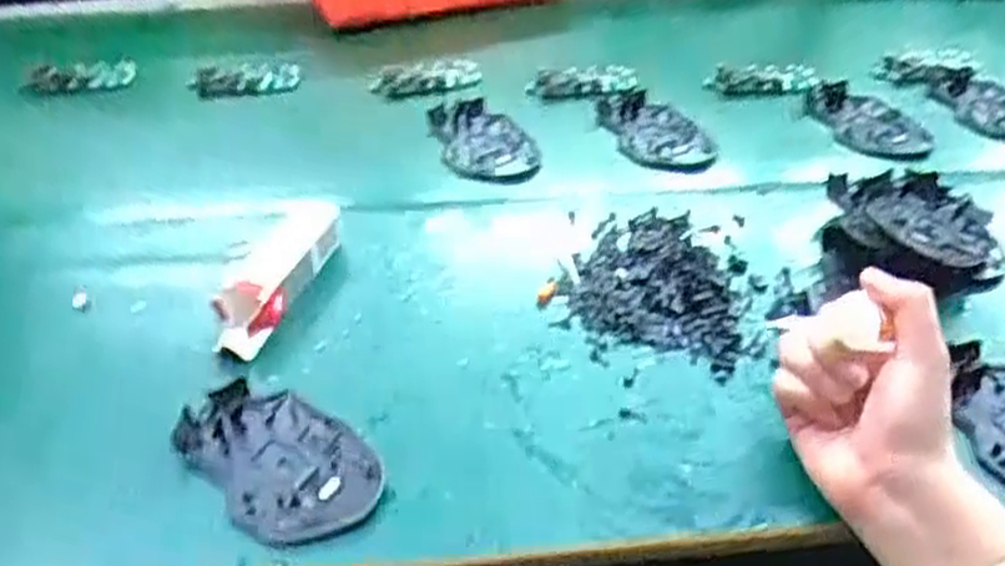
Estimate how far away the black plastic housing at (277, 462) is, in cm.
48.1
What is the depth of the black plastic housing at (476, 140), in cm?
73.1
